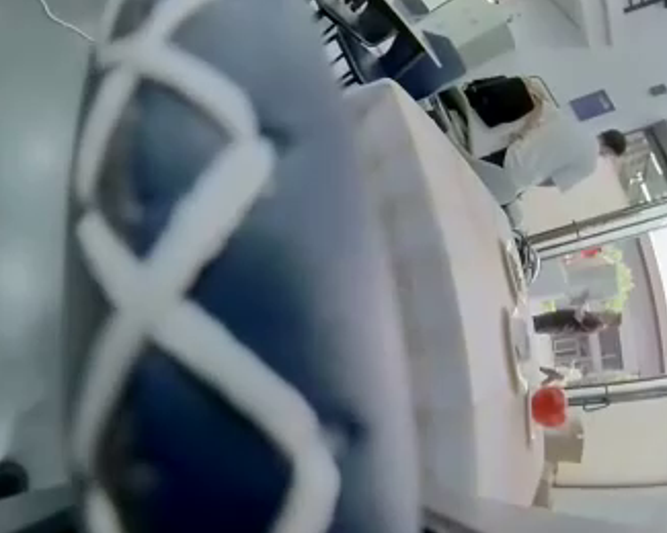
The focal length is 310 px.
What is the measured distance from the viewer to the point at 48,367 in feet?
1.562

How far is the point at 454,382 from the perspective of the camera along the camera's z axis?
287mm

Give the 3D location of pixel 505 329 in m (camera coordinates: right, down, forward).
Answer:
(0.270, 0.087, 0.470)

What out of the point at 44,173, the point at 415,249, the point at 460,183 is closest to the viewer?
the point at 415,249

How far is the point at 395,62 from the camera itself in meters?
1.457

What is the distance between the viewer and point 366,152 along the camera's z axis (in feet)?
1.283

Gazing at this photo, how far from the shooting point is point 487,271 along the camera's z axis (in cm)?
44.7

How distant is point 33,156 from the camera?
1.898 ft

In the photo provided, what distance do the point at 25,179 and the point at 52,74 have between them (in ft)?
1.395

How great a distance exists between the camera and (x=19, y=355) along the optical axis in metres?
0.433

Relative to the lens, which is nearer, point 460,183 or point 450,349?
point 450,349

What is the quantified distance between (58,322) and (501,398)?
0.867 metres

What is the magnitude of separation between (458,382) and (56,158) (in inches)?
39.99

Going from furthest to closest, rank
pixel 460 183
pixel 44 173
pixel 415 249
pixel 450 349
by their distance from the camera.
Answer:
pixel 44 173 → pixel 460 183 → pixel 415 249 → pixel 450 349

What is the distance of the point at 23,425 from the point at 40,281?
0.344 metres

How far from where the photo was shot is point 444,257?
0.315 meters

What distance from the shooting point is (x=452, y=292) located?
1.000ft

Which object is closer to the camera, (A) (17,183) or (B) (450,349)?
(B) (450,349)

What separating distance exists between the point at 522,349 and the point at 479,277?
20.7 centimetres

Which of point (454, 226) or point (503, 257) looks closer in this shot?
point (454, 226)

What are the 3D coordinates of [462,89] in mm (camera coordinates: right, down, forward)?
(1528, -2025, 3460)

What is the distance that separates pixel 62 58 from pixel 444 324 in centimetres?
130.6

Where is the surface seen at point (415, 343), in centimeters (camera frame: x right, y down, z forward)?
(8.7, 7.7, 32.0)
